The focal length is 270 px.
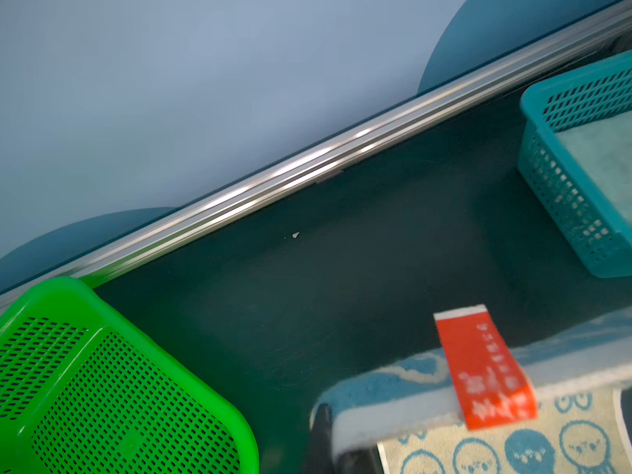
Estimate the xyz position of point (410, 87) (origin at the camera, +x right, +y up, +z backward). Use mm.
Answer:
(142, 206, -394)

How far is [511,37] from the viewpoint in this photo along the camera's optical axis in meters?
0.384

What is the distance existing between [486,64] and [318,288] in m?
0.412

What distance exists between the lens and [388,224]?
40.1cm

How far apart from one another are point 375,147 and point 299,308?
0.801 feet

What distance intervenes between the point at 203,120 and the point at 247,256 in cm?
18.4

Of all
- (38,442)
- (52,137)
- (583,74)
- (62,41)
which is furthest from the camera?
(38,442)

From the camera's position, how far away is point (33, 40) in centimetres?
22.9

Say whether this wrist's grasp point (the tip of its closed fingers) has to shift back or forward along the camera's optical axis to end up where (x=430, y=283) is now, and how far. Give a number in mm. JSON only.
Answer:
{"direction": "forward", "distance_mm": 263}

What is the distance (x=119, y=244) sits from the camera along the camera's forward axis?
377 mm

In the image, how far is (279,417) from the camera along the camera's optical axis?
32.5 centimetres

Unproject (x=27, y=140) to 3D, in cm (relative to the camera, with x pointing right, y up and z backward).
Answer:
(-27.6, 8.6, -28.1)

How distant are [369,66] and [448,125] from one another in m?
0.191

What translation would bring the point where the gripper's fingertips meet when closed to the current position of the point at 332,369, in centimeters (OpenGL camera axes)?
(1.7, -10.5, -24.5)

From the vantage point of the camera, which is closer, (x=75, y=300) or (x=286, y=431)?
(x=286, y=431)

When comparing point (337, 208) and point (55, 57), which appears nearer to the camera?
point (55, 57)

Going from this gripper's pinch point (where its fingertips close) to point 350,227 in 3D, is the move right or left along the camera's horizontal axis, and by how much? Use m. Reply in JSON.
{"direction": "right", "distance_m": 0.049}

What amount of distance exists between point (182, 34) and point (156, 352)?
292 mm

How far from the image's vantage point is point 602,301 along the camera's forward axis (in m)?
0.304

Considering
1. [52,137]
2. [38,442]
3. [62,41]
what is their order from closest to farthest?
[62,41]
[52,137]
[38,442]

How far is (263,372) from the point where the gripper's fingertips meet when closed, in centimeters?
29.3

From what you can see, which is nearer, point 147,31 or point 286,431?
point 147,31

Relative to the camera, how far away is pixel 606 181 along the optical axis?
317 millimetres

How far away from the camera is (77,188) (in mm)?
339

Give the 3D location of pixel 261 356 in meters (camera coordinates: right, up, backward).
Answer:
(-0.073, -0.152, -0.359)

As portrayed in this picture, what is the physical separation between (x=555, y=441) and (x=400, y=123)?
15.93 inches

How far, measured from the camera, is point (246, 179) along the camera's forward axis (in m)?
0.382
